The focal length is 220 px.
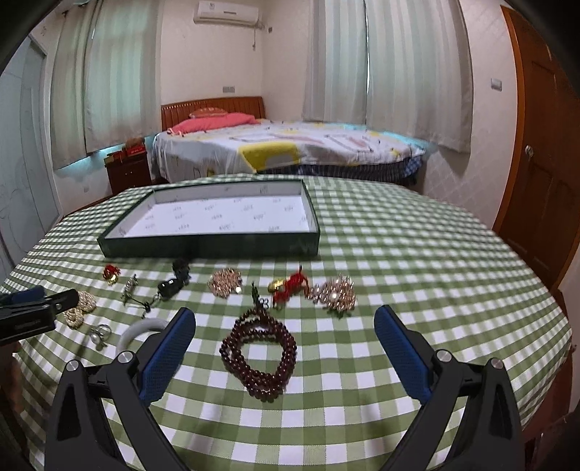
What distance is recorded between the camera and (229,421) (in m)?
0.115

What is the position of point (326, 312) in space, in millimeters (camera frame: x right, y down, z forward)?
(41, 60, 201)

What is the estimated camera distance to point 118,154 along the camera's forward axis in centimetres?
156.2

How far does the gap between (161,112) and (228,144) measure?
202.5 centimetres

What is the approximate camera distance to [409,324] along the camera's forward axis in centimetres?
18.0

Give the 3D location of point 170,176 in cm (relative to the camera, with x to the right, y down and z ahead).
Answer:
(-87.8, -56.4, 150.4)

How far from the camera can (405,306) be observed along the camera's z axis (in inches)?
7.87

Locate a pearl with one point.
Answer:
[100, 333]

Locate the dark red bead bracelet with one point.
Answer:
(258, 357)

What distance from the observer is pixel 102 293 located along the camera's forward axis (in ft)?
0.685

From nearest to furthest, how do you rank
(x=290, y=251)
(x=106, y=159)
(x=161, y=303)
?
(x=161, y=303) < (x=290, y=251) < (x=106, y=159)

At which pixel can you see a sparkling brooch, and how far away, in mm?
(335,291), 207 mm

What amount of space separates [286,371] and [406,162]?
1500 mm

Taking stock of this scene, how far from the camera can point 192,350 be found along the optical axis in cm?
16.3

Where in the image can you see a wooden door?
(543, 145)

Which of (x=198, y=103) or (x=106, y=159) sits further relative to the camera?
(x=198, y=103)

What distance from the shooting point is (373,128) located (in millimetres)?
1540

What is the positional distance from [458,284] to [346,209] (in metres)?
0.239

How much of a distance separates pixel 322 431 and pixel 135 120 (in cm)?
270.0

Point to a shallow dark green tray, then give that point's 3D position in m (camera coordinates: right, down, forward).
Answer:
(203,248), at (-0.098, 0.000, 0.262)

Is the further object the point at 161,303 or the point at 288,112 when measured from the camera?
the point at 288,112

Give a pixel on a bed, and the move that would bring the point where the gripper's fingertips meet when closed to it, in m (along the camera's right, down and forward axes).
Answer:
(290,151), offset (0.023, -0.363, 0.571)

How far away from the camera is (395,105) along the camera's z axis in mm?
1263
